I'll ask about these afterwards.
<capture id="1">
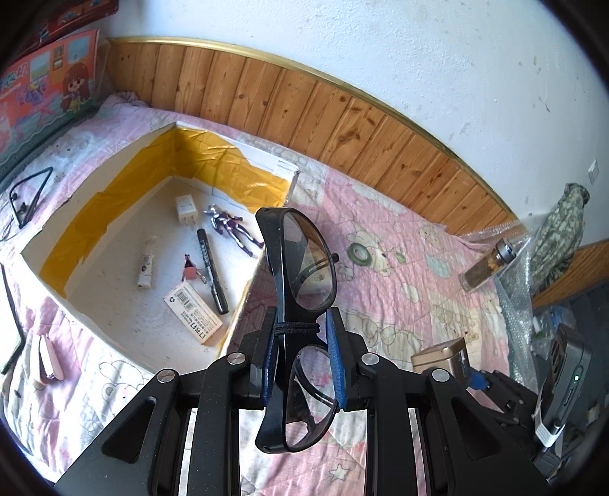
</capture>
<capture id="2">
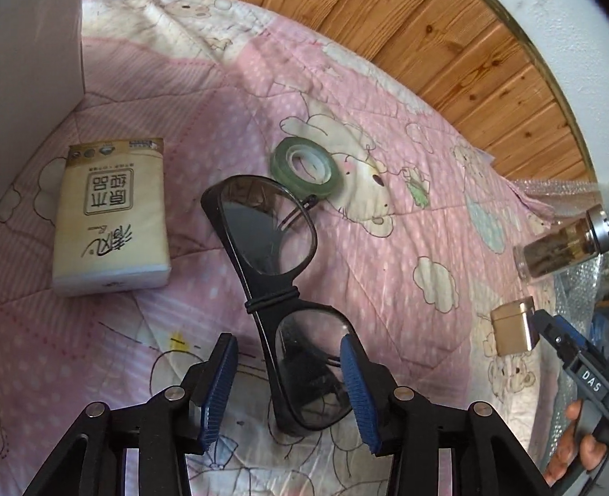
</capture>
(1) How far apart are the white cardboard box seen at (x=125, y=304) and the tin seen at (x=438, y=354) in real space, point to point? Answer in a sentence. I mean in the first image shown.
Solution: The actual distance between the white cardboard box seen at (x=125, y=304) and the tin seen at (x=438, y=354) is close to 34.7 centimetres.
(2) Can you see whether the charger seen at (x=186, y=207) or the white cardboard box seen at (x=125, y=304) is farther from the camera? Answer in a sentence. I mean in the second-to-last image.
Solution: Given the charger seen at (x=186, y=207) and the white cardboard box seen at (x=125, y=304), the farther one from the lens is the charger.
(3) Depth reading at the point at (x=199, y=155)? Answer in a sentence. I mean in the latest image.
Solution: The camera is separated from the point at (x=199, y=155) by 15.1 centimetres.
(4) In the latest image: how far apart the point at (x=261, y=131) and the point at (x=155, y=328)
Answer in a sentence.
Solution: Going straight from the point at (x=261, y=131) to the point at (x=155, y=328) covers 14.2 centimetres.
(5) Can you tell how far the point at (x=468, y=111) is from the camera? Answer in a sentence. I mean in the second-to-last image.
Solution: The z-distance from the camera to the point at (x=468, y=111) is 41.7 centimetres.
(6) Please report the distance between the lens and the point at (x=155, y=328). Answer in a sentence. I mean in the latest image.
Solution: The point at (x=155, y=328) is at a depth of 10.7 centimetres.
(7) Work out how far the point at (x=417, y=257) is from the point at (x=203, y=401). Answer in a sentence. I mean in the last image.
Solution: The distance from the point at (x=417, y=257) to the point at (x=203, y=401) is 18.7 centimetres.
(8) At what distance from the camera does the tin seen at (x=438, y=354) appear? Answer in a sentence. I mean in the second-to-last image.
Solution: The distance from the camera to the tin seen at (x=438, y=354) is 16.9 centimetres.
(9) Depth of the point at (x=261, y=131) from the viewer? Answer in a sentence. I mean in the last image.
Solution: The z-distance from the camera to the point at (x=261, y=131) is 17.9 centimetres.
